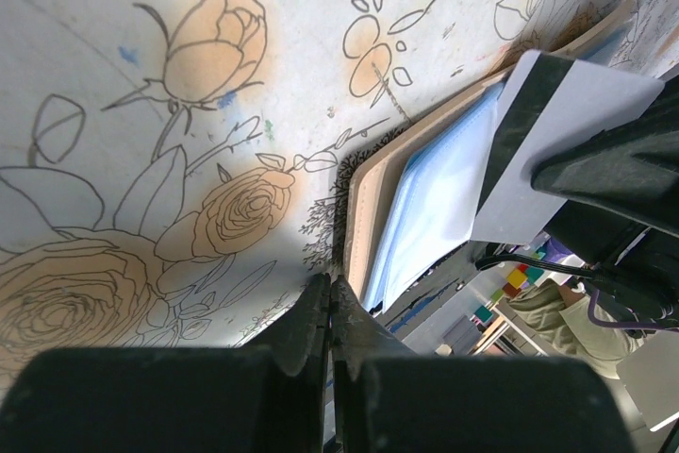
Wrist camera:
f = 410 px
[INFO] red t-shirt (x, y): not visible
